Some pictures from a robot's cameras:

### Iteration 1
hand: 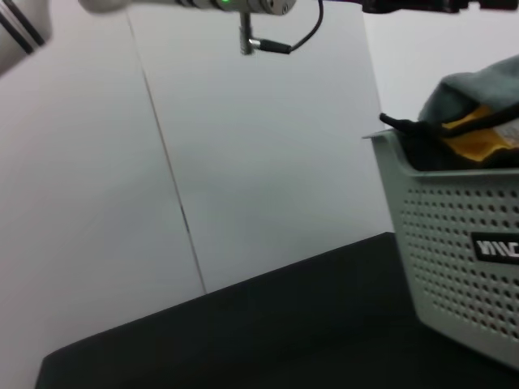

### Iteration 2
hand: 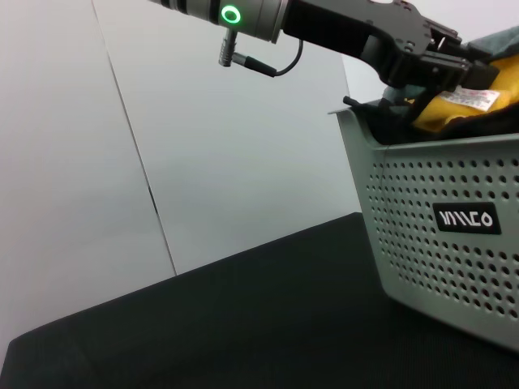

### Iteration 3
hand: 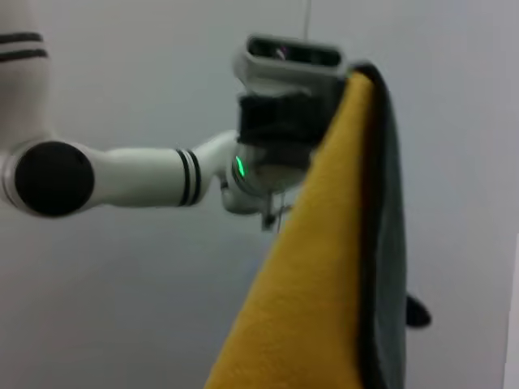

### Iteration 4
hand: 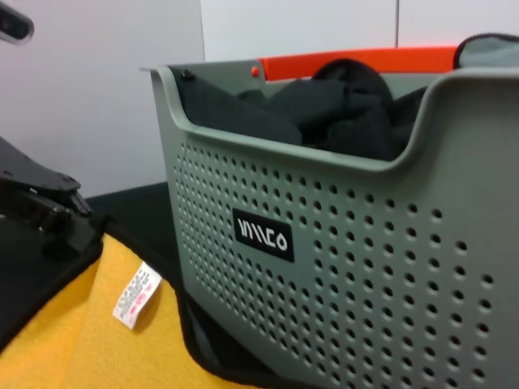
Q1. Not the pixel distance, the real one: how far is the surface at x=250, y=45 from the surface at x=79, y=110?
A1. 26.1 centimeters

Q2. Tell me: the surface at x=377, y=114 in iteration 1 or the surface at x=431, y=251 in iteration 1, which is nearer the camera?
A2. the surface at x=431, y=251 in iteration 1

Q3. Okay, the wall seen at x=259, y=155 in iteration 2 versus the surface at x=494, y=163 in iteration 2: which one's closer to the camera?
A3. the surface at x=494, y=163 in iteration 2

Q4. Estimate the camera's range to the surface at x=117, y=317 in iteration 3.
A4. 66.3 centimeters

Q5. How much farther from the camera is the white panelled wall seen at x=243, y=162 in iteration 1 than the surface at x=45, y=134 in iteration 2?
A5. 10.8 centimeters

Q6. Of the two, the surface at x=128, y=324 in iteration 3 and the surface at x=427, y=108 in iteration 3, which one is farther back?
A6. the surface at x=427, y=108 in iteration 3

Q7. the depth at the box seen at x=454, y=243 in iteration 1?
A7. 38.2 centimeters

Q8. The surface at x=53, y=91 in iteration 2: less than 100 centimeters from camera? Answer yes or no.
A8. yes

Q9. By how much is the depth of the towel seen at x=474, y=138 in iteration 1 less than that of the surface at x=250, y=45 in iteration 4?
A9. 35.2 centimeters

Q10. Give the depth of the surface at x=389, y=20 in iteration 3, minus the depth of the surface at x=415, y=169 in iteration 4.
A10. 58.6 centimeters

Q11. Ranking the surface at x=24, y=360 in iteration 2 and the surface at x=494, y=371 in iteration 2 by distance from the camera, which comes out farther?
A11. the surface at x=24, y=360 in iteration 2

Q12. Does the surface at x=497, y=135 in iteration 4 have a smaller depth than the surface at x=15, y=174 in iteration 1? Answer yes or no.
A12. yes

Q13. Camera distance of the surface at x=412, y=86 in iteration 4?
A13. 46.5 centimeters

